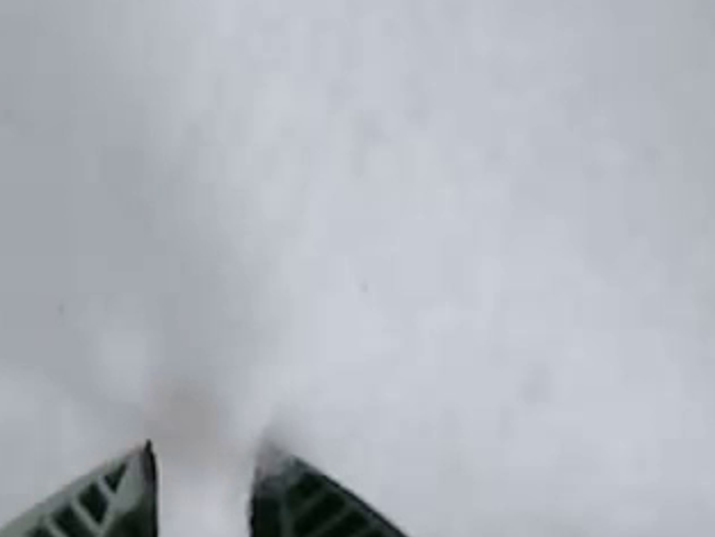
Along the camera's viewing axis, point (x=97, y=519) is 4.4 in out.
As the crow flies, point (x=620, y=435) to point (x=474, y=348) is 0.9 in.
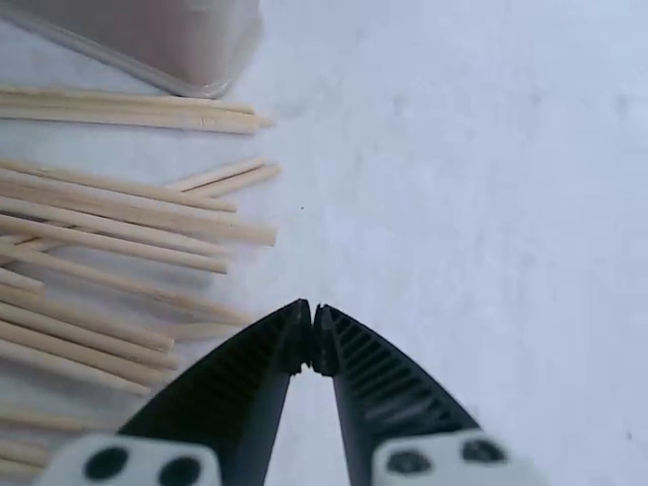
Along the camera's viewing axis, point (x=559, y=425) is 8.1 in out.
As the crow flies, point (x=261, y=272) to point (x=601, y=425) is 6.8 in.
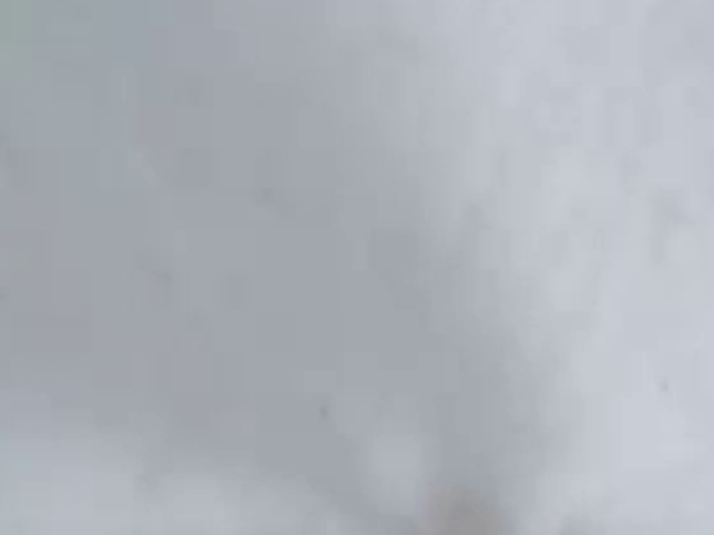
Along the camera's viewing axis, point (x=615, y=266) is 5.2 in out.
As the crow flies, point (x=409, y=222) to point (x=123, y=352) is 1.4 in.
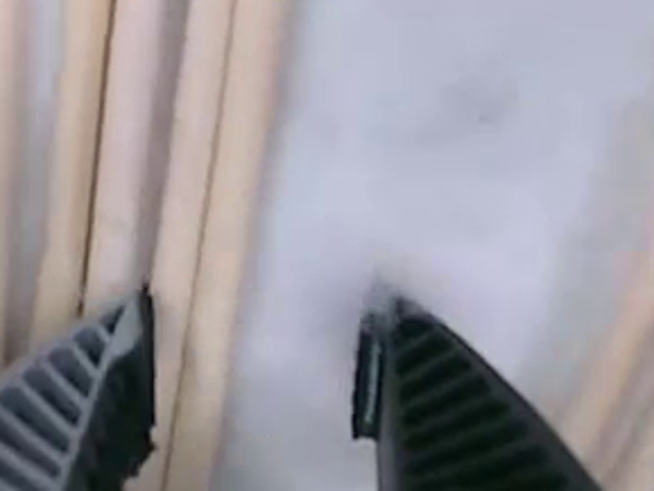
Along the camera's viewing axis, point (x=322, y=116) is 4.7 in out.
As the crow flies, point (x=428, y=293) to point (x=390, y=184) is 0.6 in.
